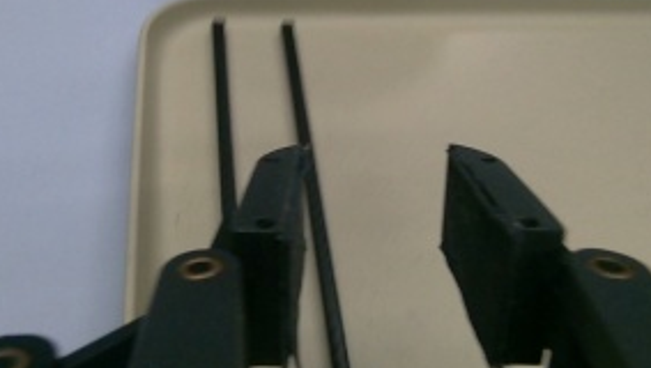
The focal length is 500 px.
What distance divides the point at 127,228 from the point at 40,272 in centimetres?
3.0

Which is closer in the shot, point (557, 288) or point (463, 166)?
point (557, 288)

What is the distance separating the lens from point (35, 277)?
147 millimetres

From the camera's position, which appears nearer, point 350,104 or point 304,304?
point 304,304

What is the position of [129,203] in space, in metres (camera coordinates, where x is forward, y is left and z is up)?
(0.150, 0.059, -0.006)

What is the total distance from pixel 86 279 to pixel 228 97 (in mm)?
86

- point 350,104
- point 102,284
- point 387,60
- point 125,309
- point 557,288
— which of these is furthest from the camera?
point 387,60

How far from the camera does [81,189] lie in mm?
167

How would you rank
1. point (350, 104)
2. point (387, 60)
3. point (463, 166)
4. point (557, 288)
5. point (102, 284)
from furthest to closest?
point (387, 60) > point (350, 104) > point (102, 284) > point (463, 166) > point (557, 288)

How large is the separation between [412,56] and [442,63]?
0.047ft

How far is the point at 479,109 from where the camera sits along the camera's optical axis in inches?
8.50

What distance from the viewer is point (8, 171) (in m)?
0.167

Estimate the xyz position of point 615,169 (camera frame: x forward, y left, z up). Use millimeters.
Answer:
(206, -120, 6)

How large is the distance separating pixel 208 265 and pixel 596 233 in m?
0.162

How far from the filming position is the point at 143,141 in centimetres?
16.8

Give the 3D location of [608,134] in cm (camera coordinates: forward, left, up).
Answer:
(21.8, -12.5, 2.2)

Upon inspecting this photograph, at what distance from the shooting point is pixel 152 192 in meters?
0.164

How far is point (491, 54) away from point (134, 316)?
0.201m

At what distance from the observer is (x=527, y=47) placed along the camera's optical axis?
249mm

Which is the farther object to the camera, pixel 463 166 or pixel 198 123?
pixel 198 123

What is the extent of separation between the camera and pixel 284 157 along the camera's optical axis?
0.321 ft

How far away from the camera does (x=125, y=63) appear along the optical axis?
20.6cm

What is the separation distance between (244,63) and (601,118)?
0.161 metres
